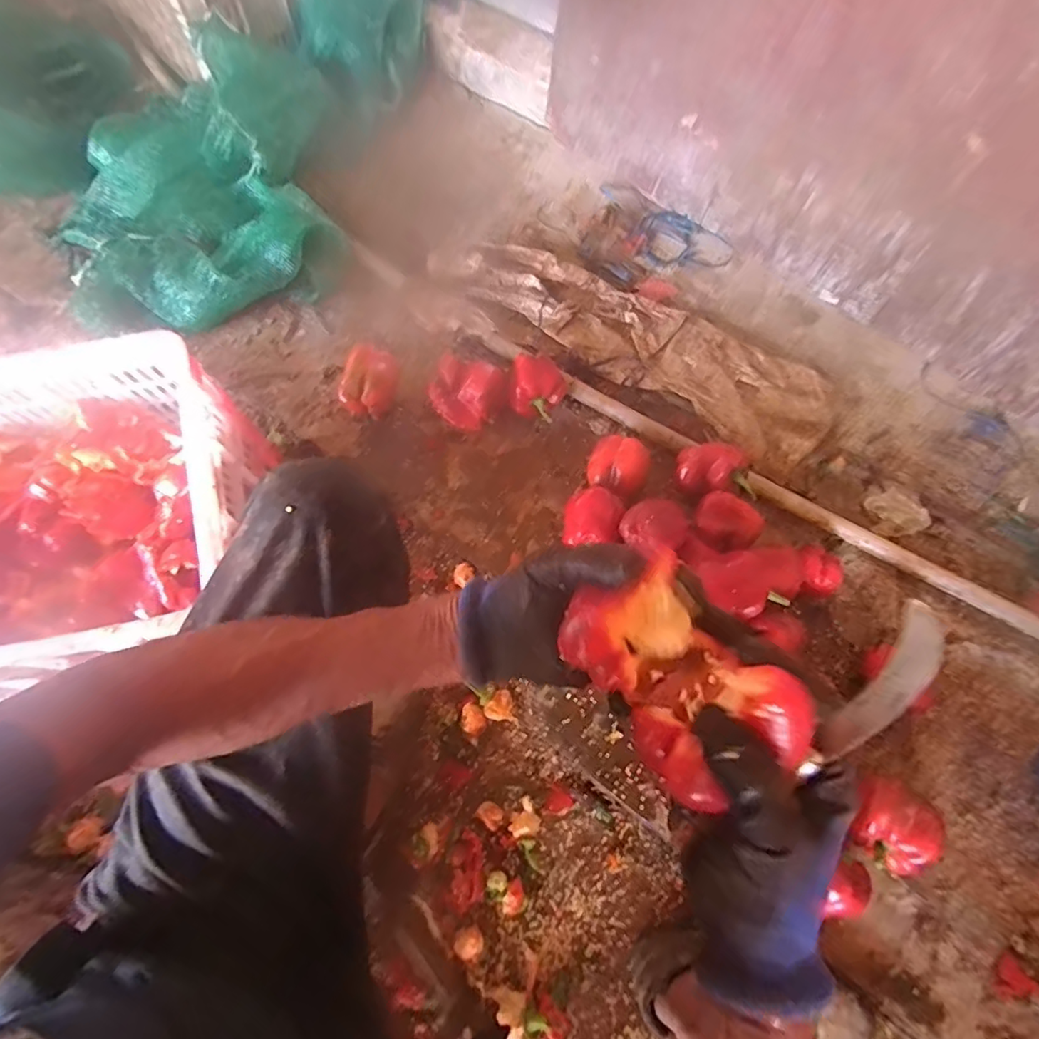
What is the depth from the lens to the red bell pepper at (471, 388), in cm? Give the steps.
Edge pixels: (485, 360), (456, 429)
Actual size across the view ≈ 12.1 cm
Size in pixels = √((485 − 456)² + (429 − 360)²) = 75 px
Focal length ≈ 560 px
Distance = focal length × actual size / size in pixels = 560 × 12.1 / 75 = 90.3 cm
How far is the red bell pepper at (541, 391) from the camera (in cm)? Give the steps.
Edge pixels: (530, 354), (530, 418)
Actual size across the view ≈ 10.5 cm
Size in pixels = 418 − 354 = 64 px
Distance = focal length × actual size / size in pixels = 560 × 10.5 / 64 = 91.9 cm
